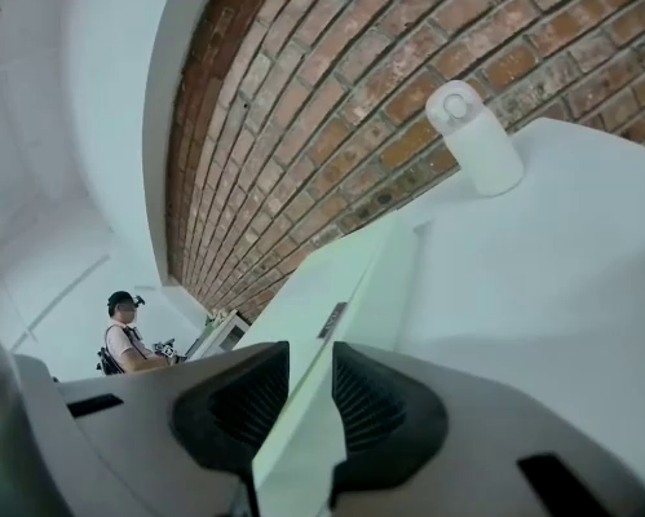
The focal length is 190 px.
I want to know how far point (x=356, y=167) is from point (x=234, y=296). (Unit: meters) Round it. 1.09 meters
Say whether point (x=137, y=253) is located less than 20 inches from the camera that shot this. no
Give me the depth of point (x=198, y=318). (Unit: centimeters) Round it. 176 centimeters
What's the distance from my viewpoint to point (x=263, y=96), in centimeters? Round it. 35 centimeters
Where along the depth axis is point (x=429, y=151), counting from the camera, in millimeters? 311 millimeters
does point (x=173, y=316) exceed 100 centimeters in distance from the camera yes
